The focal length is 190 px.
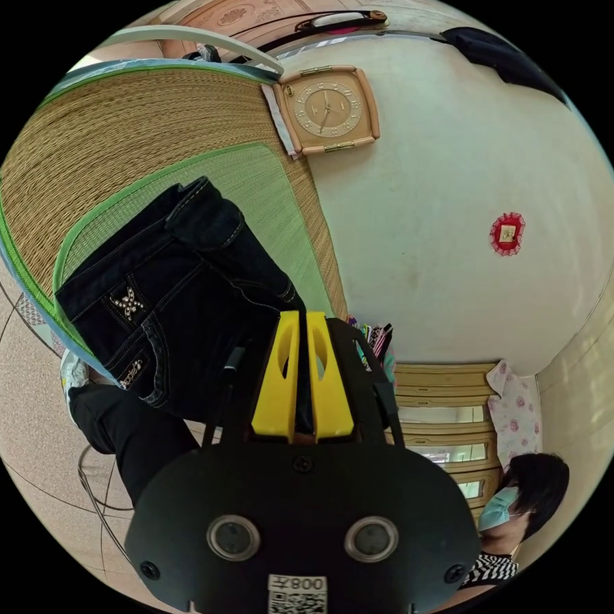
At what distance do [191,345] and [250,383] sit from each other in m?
0.263

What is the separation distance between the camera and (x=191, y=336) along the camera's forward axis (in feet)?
0.914

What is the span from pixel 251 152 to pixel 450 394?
2358 mm

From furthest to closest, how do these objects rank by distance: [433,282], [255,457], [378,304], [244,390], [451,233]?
[378,304], [433,282], [451,233], [244,390], [255,457]

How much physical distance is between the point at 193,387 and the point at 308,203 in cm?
82.2

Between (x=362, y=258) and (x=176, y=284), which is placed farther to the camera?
(x=362, y=258)

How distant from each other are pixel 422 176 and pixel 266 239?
0.772 meters

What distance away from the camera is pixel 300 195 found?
0.729m

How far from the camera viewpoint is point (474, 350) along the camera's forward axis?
1.422m

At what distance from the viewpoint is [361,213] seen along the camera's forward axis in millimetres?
920

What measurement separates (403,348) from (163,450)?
190.7 cm

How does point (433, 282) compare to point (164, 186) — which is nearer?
point (164, 186)

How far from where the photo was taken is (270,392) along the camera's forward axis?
71 mm

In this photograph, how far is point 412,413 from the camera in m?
1.621

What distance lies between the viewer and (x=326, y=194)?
2.939 ft

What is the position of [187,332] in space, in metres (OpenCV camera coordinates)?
(-0.192, 0.039, 0.273)

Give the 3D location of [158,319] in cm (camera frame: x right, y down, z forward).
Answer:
(-21.4, 1.5, 22.9)

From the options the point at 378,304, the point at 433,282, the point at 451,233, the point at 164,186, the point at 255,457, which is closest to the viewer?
the point at 255,457

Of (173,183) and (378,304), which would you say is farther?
(378,304)

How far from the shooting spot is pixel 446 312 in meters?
1.229

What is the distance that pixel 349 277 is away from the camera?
127.2 centimetres

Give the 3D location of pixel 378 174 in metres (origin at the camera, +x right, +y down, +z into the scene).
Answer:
(0.330, -0.617, 0.743)

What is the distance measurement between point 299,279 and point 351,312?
87.9 centimetres
